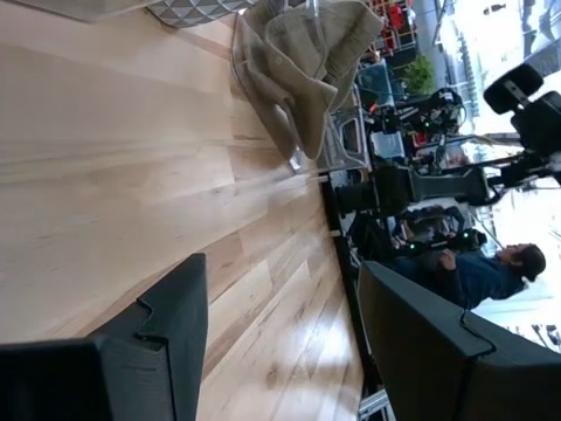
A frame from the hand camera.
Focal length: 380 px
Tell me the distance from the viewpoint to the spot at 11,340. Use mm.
approximately 154 mm
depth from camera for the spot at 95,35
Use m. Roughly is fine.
approximately 0.24 m
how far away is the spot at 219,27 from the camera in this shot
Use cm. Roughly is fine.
approximately 43 cm
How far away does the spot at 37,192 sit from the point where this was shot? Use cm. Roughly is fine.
approximately 18 cm
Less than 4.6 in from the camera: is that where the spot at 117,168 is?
no
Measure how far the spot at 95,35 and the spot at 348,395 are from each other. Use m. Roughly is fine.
approximately 0.62 m
